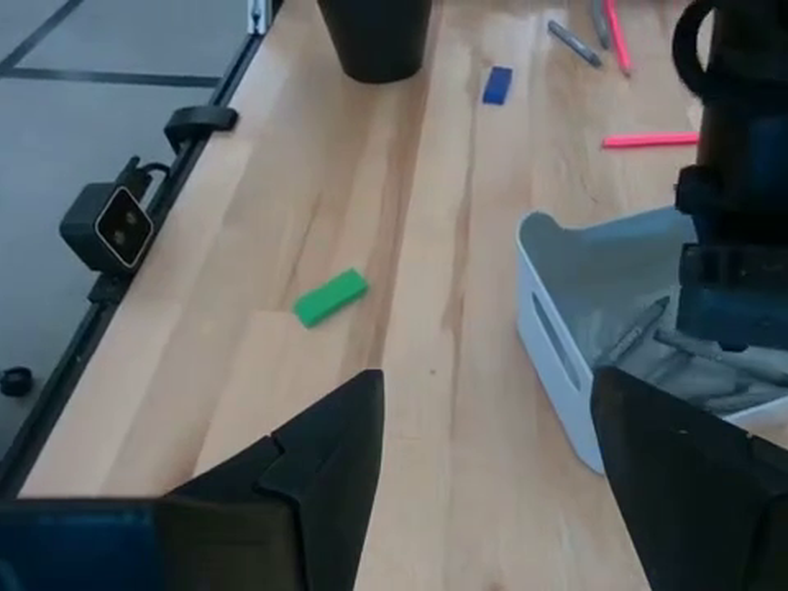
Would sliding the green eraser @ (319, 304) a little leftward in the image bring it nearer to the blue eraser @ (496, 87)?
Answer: No
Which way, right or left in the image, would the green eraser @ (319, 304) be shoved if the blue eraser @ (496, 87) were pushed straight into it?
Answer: Left
